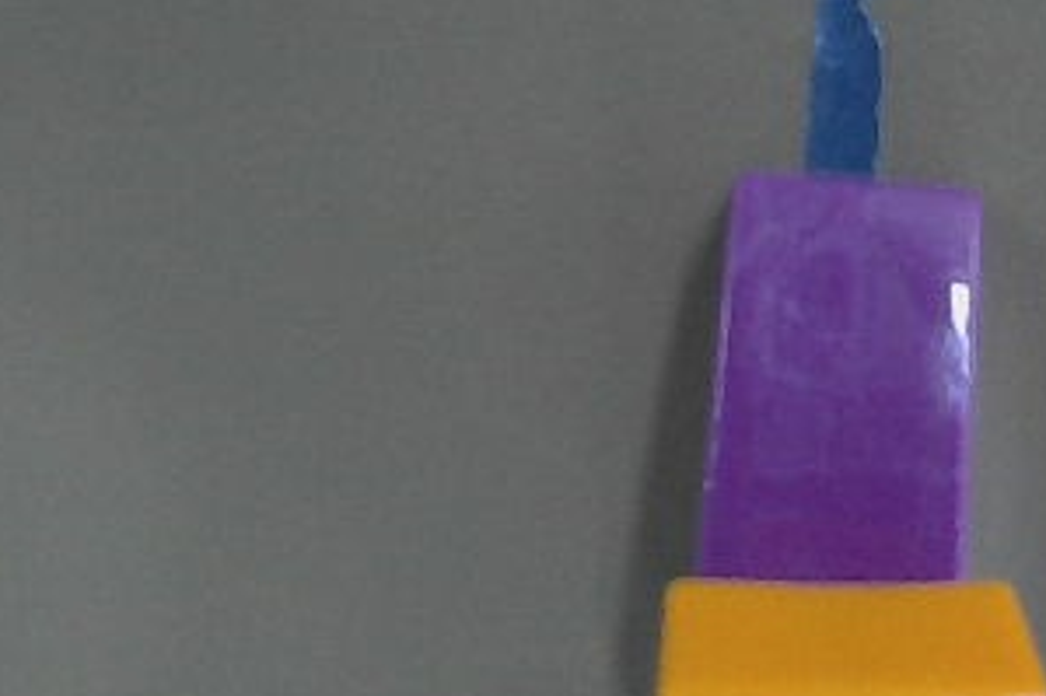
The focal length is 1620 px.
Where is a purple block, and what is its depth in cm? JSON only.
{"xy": [848, 309], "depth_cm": 19.8}
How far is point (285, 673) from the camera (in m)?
0.230
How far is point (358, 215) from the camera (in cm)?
22.7
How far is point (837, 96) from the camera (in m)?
0.221
